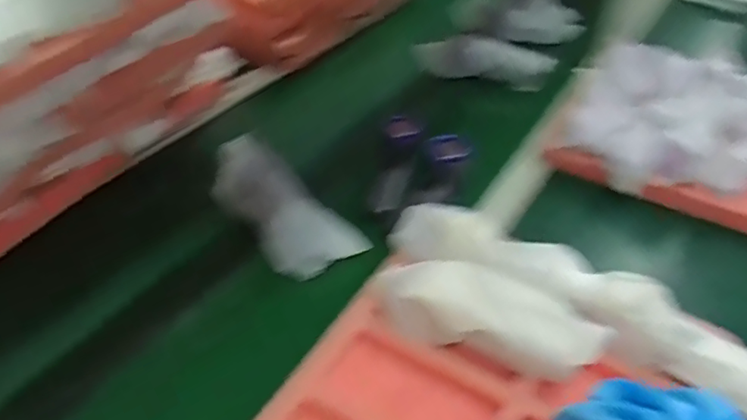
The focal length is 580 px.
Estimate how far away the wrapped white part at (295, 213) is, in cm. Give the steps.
Edges: (220, 145), (342, 259)
Actual size ≈ 18.2 cm
Size in pixels = √((342 - 220)² + (259 - 145)²) = 167 px
Depth = focal length × actual size / size in pixels = 580 × 18.2 / 167 = 63.2 cm
